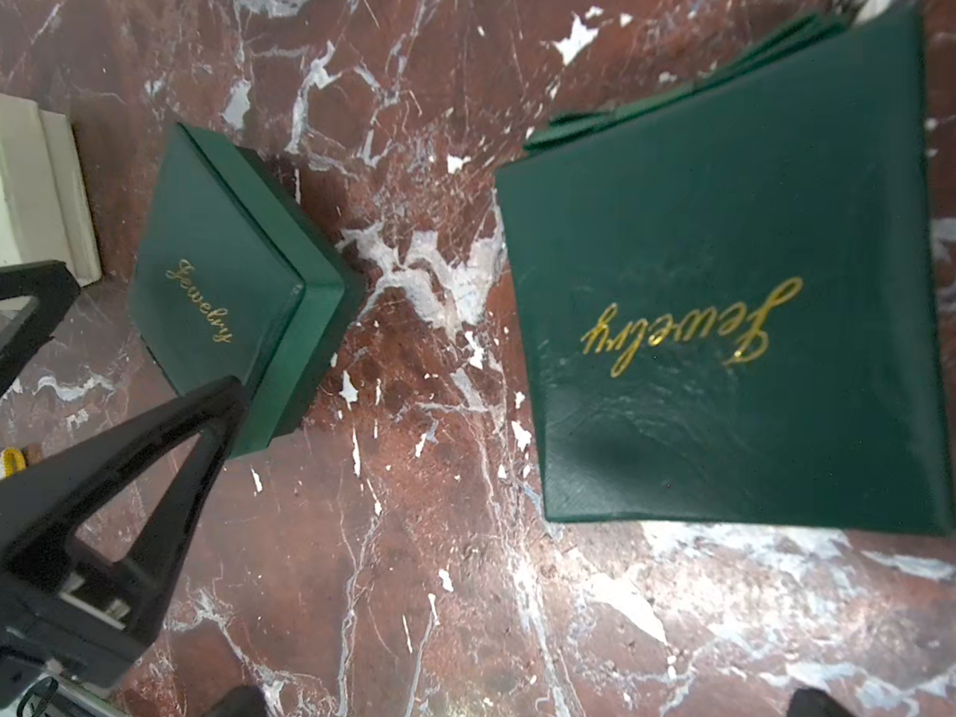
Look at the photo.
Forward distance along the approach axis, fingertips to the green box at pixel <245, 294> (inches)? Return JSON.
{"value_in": 4.8}

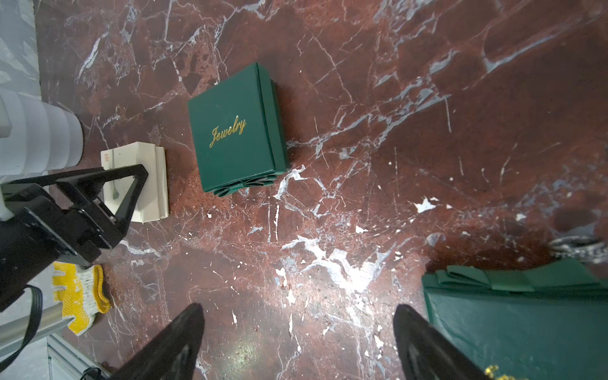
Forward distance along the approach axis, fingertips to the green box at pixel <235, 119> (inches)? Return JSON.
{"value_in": 5.0}

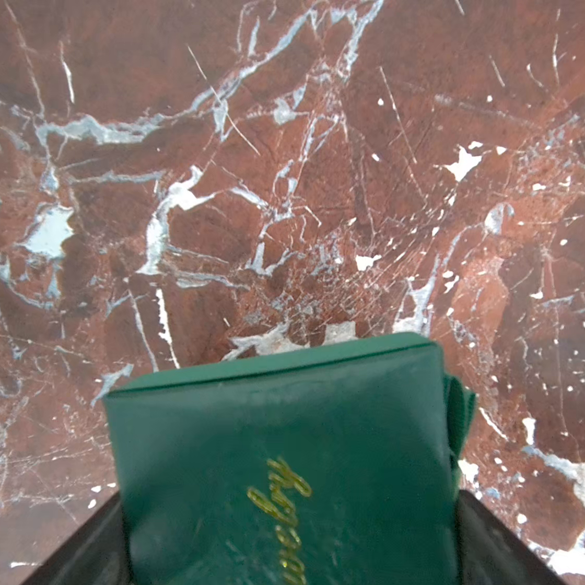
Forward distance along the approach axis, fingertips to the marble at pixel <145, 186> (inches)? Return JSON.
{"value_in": 3.0}

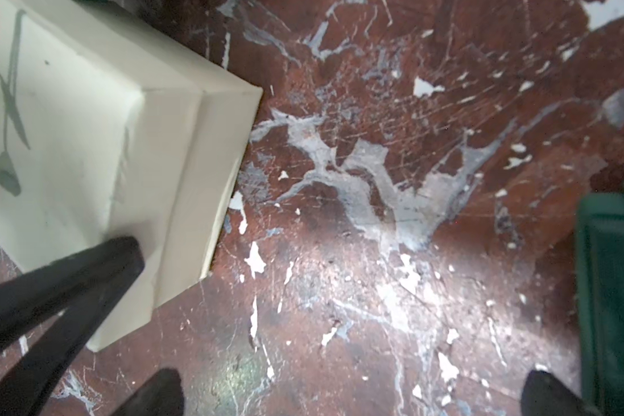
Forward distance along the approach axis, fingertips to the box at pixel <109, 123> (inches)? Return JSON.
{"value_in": 1.2}

